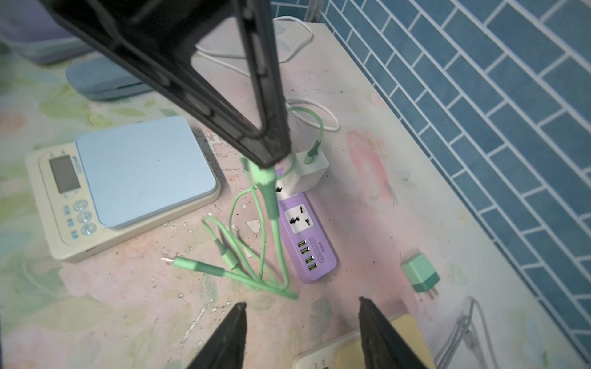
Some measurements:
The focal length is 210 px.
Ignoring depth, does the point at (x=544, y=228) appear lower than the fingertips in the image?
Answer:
No.
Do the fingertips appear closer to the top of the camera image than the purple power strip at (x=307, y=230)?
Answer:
No.
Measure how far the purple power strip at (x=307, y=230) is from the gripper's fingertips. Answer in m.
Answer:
Approximately 0.203 meters.
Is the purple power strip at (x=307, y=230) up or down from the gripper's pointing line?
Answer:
Down.
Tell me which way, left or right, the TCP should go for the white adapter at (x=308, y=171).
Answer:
Right.
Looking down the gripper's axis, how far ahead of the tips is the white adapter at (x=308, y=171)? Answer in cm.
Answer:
Approximately 19.5 centimeters.
